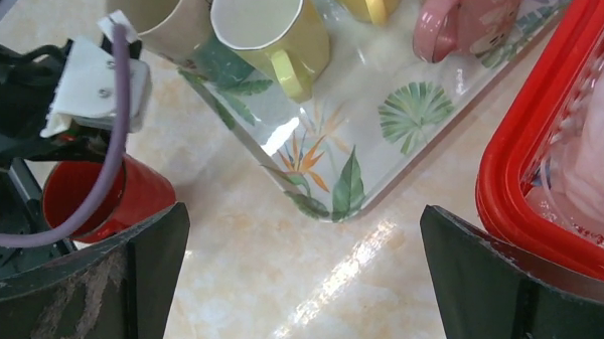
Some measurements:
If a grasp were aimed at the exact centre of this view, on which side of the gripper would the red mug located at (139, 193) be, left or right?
Left
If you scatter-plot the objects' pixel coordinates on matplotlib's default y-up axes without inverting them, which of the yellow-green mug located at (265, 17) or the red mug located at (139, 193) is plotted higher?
The red mug
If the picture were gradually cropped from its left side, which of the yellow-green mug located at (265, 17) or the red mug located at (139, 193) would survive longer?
The yellow-green mug
